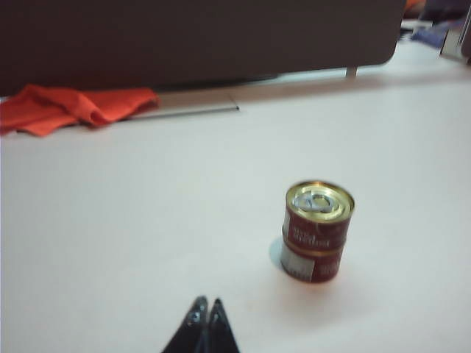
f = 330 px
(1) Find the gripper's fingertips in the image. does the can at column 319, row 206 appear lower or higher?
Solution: higher
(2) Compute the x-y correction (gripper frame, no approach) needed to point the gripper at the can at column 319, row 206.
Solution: 0.069 m to the right, then 0.068 m down
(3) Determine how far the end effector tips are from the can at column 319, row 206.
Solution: 0.183 m
